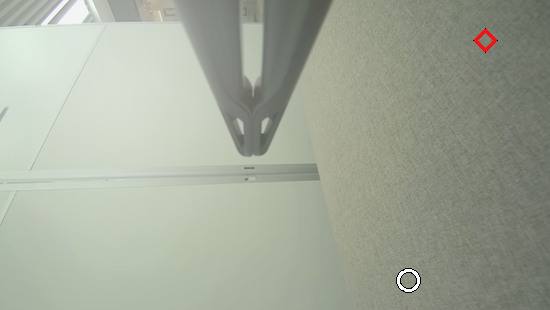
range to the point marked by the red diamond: 6 inches.
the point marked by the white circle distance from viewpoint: 8 inches.
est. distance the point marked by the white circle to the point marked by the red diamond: 8 inches.
